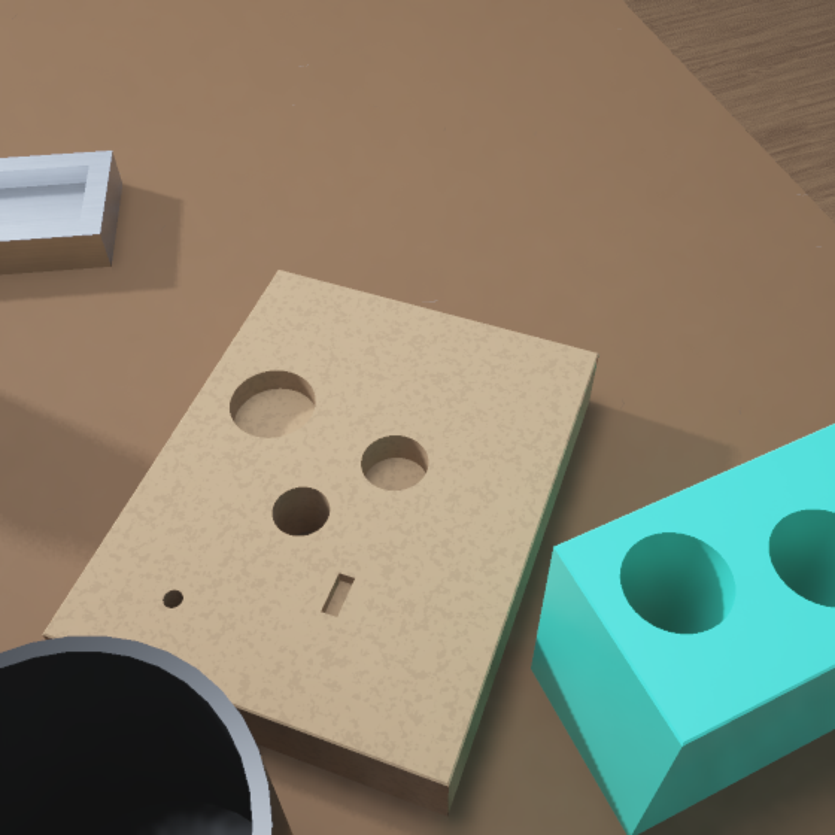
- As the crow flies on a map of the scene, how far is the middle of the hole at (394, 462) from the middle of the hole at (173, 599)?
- 7.1 cm
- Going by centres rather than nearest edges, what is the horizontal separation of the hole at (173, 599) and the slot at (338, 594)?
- 4.3 cm
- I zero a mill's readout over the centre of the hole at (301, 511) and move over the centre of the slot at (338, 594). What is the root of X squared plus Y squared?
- 2.8 cm
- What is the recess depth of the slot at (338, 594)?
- 0.4 cm
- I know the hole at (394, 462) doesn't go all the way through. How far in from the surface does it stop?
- 1.1 cm
